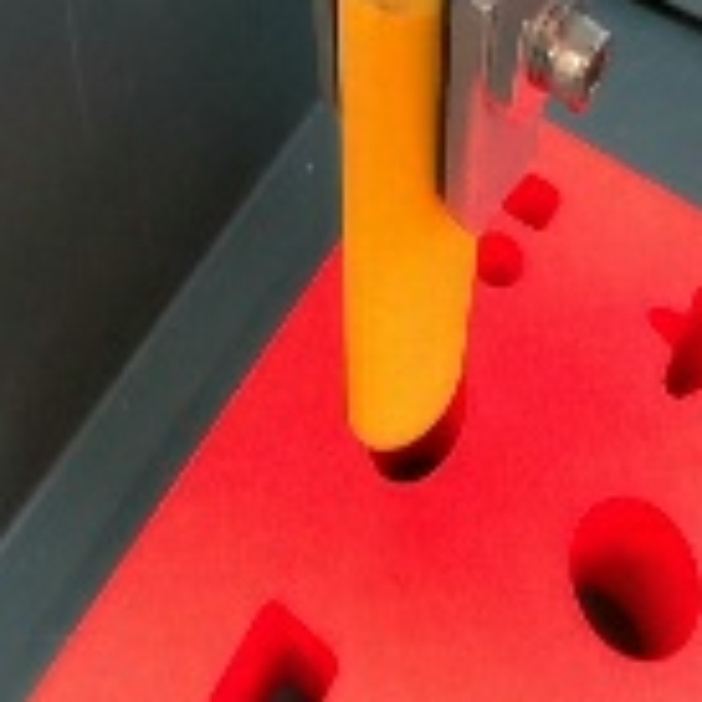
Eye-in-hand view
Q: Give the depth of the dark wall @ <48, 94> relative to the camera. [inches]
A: Estimated at 10.0 in.
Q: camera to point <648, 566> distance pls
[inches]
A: About 9.3 in.
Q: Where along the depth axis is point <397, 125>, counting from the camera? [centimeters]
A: About 12.9 cm from the camera.
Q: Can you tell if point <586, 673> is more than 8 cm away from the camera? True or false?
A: True
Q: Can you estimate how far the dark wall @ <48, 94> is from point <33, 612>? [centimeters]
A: 12.4 cm
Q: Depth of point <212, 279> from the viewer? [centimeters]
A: The camera is 32.0 cm from point <212, 279>.
